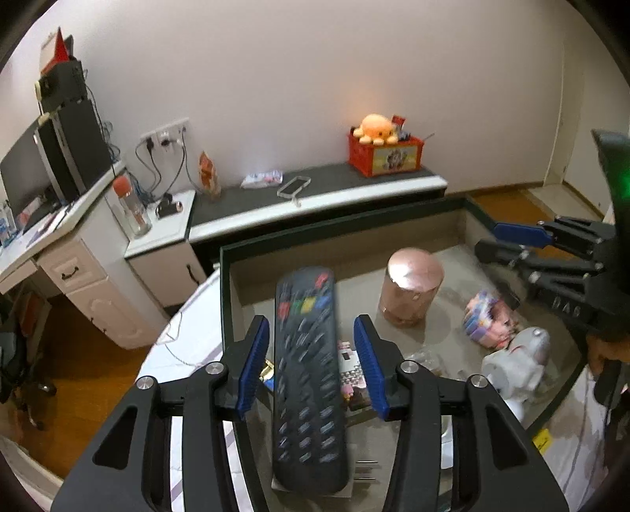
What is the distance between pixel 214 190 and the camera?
39.53 inches

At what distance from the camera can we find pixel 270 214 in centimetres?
88.6

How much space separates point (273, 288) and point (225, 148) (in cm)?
98.8

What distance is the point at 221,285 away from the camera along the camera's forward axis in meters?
0.173

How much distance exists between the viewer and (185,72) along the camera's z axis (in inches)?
26.98

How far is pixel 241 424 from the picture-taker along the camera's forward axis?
4.33 inches

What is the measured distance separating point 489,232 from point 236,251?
0.874 feet

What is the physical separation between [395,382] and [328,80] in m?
1.179

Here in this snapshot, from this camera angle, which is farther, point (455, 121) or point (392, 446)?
point (455, 121)

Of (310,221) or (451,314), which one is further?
(310,221)

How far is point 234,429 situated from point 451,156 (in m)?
1.755

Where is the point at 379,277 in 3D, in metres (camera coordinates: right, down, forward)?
(0.071, 0.018, 0.236)

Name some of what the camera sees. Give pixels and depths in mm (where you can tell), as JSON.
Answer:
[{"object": "black remote control", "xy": [307, 374]}, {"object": "white toy", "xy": [516, 362]}, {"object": "pink cylinder", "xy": [412, 286], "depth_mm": 164}, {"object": "colourful packet", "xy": [488, 318], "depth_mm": 160}, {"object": "dark-rimmed box", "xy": [338, 229], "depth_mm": 223}]

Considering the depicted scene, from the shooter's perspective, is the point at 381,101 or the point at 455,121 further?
the point at 455,121

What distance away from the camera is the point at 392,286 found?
173 millimetres

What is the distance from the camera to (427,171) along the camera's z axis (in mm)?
1071

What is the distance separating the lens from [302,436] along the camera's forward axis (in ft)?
0.351

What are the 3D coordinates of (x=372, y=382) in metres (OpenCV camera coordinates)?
(0.023, 0.044, 0.077)
